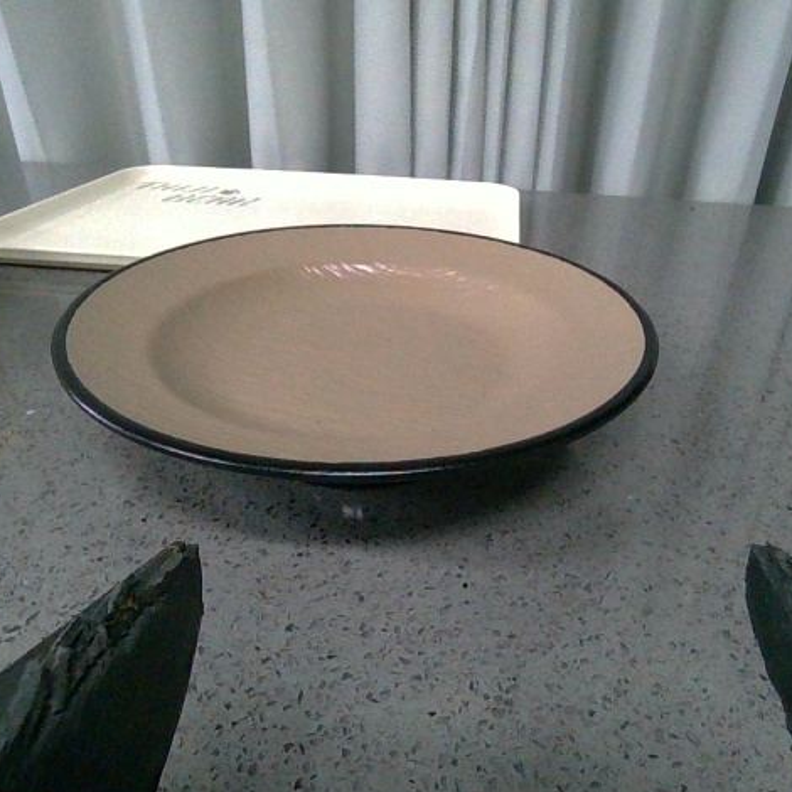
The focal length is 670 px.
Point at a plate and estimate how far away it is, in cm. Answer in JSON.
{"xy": [356, 337], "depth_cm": 30.5}
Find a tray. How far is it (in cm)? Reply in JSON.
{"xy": [120, 221], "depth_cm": 54.0}
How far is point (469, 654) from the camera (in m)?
0.179
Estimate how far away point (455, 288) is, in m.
0.324
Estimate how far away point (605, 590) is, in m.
0.200
